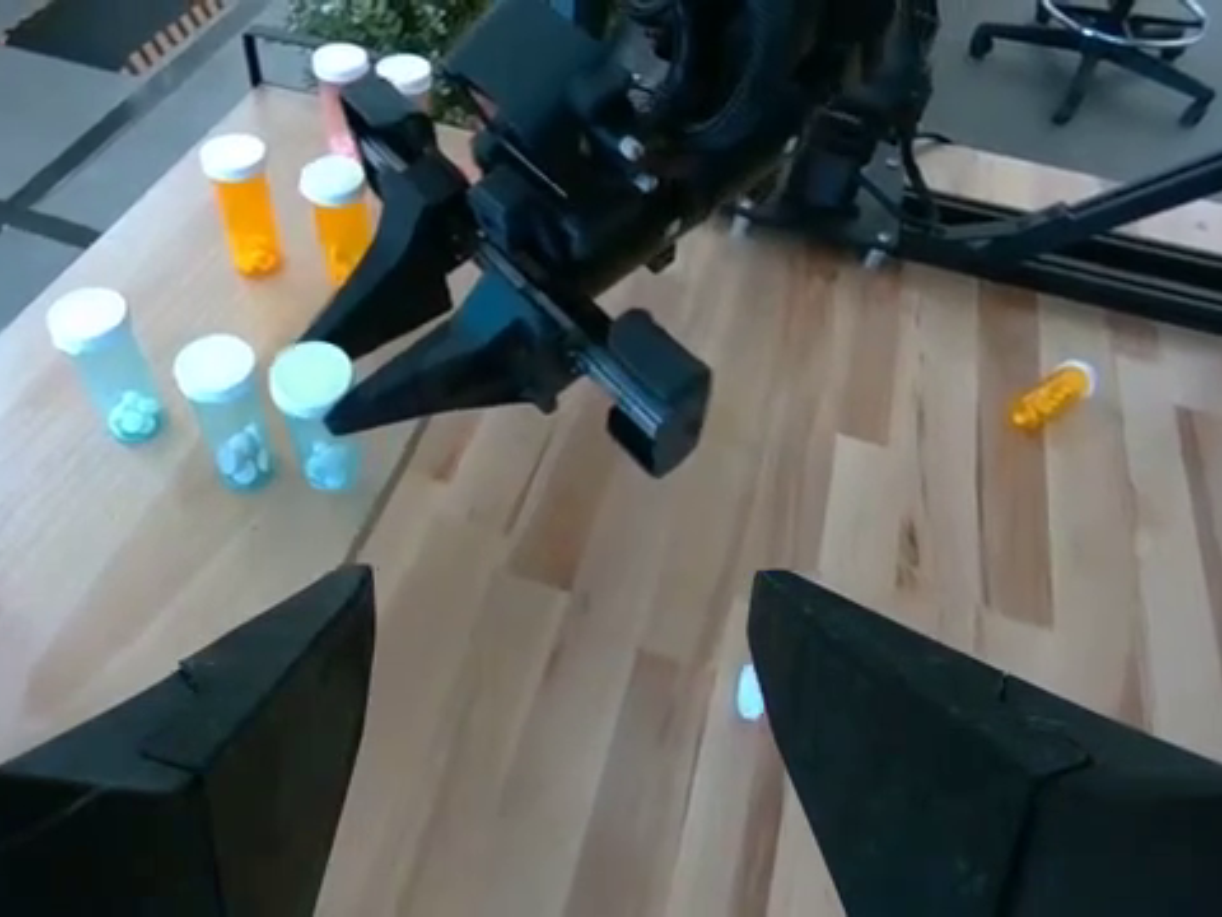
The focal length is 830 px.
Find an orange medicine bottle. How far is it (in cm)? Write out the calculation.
Position in the image: (230, 154)
Edges: (230, 137), (258, 277)
Span in the image = √((258 − 230)² + (277 − 137)²) = 143 px
True span ≈ 6.4 cm
Distance = focal length × true span ÷ span in the image = 830 × 6.4 ÷ 143 = 37.1 cm
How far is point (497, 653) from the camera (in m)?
0.44
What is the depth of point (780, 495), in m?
0.51
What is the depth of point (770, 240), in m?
0.66
